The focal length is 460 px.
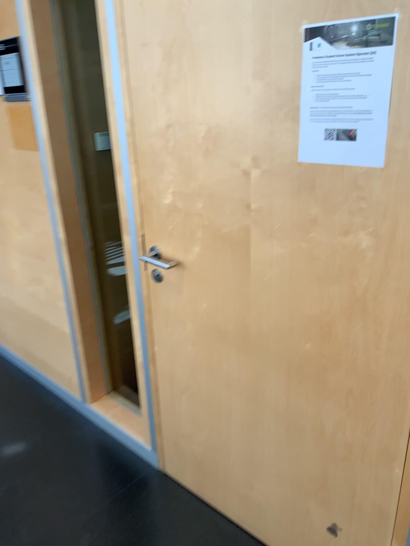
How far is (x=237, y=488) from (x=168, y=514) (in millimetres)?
321

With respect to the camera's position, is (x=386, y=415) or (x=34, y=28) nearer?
(x=386, y=415)

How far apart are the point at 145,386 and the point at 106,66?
48.3 inches

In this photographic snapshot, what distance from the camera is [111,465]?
2.07 meters

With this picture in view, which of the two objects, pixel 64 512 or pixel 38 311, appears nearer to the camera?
pixel 64 512

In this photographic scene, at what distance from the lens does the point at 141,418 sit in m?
2.20

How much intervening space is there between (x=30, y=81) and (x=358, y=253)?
145 centimetres

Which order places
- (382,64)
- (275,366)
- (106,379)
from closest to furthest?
(382,64), (275,366), (106,379)

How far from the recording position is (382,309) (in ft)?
3.53

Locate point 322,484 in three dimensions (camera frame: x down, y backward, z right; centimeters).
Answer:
(66, -139, 36)

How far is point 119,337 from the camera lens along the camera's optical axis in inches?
94.4

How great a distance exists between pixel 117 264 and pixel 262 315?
3.80 feet

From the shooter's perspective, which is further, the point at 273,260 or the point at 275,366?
the point at 275,366

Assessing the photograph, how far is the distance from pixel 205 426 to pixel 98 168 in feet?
4.04

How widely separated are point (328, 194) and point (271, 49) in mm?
365

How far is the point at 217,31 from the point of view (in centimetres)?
115

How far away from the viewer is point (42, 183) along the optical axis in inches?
78.4

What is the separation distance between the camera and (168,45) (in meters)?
1.29

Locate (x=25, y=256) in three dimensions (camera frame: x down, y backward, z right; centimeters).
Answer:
(-6, -252, -99)

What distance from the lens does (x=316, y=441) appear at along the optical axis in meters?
1.36

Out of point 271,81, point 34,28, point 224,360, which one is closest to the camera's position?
point 271,81

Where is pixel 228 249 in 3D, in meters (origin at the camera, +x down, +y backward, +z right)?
(-0.05, -1.38, 0.07)

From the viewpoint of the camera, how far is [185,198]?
56.8 inches
